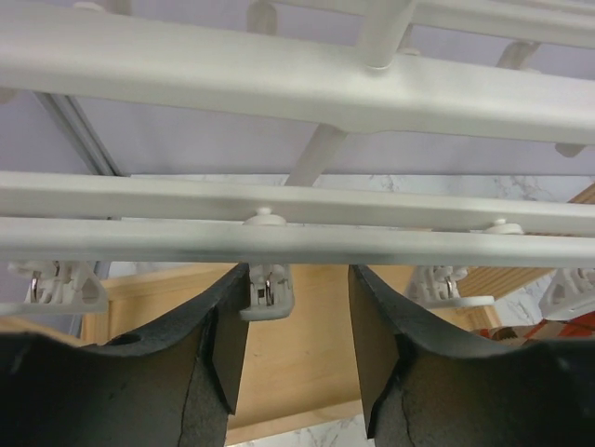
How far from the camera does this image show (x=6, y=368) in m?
0.033

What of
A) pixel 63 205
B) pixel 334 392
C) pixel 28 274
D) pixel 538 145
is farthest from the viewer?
pixel 538 145

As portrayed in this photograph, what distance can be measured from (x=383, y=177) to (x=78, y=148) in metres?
0.531

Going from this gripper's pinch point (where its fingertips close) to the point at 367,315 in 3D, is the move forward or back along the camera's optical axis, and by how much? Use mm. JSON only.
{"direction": "back", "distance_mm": 42}

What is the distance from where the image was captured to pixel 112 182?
3.23 inches

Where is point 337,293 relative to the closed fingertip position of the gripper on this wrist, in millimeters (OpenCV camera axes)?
(56, 90, 422)

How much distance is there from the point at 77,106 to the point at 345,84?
1.845 feet

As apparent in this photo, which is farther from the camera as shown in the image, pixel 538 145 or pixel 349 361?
pixel 538 145

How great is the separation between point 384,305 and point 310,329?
1.526 ft

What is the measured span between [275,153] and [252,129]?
0.218 feet

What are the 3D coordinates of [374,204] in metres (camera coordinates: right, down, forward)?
(0.018, -0.005, 0.093)

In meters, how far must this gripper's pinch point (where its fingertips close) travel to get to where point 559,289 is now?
0.123

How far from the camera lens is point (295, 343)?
53.1 cm

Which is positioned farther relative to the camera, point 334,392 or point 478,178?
point 478,178

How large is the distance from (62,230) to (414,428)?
0.082 m

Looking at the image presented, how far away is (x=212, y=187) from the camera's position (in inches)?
3.40

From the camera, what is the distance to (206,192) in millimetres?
85

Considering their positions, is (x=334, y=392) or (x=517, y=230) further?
(x=334, y=392)

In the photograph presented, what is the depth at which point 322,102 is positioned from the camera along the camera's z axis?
0.357ft

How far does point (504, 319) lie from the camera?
57.1cm

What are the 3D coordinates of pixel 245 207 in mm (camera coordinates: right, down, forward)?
(-14, -4, 89)

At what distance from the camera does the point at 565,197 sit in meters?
0.696

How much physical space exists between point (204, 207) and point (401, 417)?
2.48 inches

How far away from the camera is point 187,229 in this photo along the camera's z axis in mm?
82

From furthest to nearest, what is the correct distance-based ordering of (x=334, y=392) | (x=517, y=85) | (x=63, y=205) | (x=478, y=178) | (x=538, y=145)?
(x=478, y=178) > (x=538, y=145) > (x=334, y=392) > (x=517, y=85) > (x=63, y=205)

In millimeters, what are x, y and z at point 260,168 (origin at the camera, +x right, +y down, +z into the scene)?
(-79, -105, 679)

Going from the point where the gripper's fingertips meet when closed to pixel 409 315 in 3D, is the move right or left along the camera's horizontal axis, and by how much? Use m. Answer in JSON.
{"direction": "right", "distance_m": 0.028}
